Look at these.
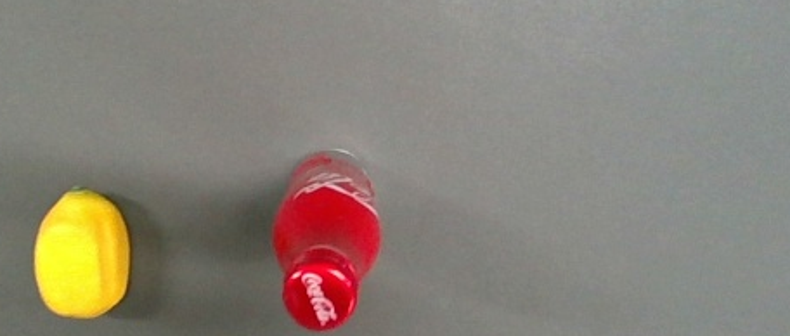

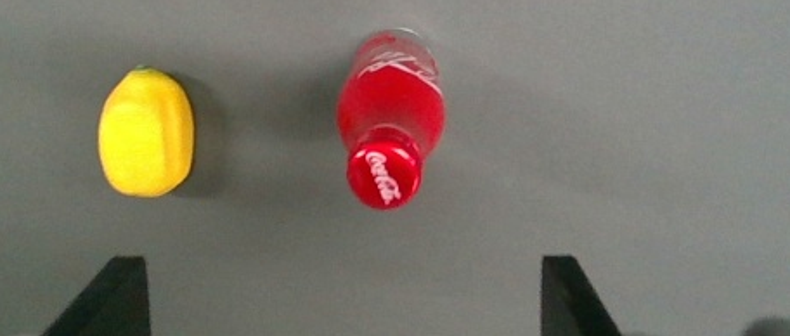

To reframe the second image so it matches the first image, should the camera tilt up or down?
up

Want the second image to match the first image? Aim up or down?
up

